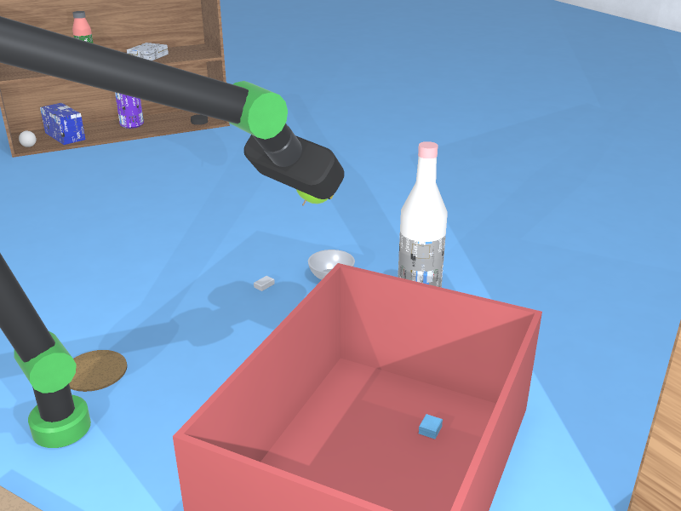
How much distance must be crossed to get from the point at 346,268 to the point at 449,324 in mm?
170

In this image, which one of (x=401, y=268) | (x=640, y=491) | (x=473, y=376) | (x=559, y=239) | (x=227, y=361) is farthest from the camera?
(x=559, y=239)

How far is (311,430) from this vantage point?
39.29 inches

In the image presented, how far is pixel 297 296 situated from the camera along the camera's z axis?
1302 millimetres

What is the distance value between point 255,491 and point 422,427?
318mm

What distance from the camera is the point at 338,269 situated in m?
1.053

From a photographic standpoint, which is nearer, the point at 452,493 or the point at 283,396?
the point at 452,493

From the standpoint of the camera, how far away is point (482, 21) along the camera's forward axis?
337.1 centimetres

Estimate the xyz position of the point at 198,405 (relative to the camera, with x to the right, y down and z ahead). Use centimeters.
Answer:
(-20.6, 21.8, 104.7)

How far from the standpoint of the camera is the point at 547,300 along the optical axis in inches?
50.85

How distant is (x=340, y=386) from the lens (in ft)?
3.544

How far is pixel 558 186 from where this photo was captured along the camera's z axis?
1.728m

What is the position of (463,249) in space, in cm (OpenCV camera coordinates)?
(24.8, -1.1, 145.3)

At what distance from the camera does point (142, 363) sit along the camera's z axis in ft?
3.719

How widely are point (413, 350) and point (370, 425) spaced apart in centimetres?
13.2

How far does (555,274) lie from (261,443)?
699mm

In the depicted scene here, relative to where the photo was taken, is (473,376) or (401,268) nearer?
(473,376)
